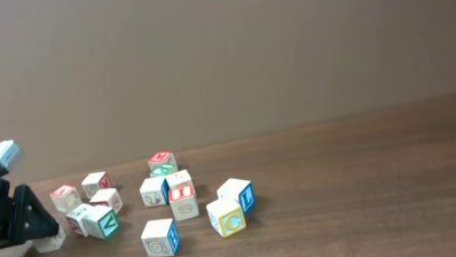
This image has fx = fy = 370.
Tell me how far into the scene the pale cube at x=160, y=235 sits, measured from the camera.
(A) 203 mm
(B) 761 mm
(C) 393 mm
C
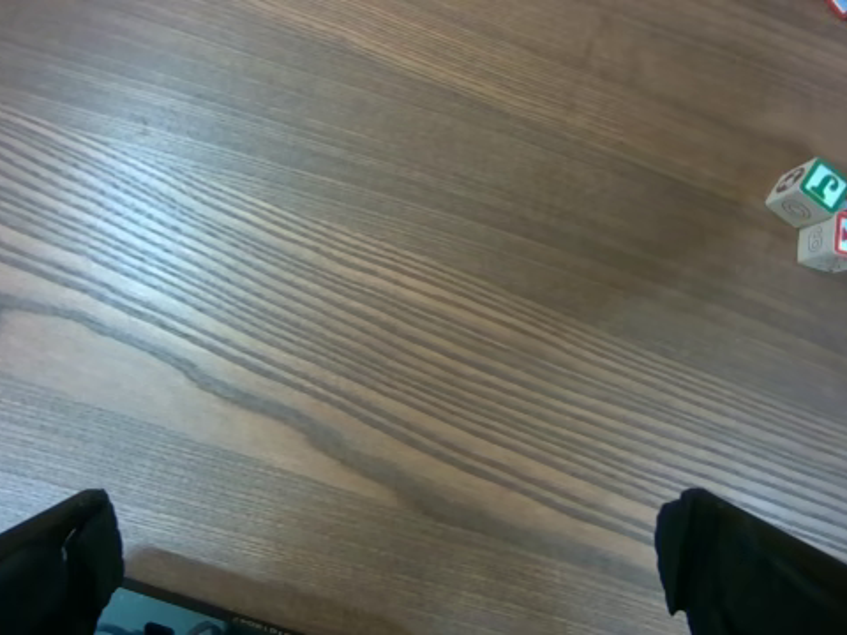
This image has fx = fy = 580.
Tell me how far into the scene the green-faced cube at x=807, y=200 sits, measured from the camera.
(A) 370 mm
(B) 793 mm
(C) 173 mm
A
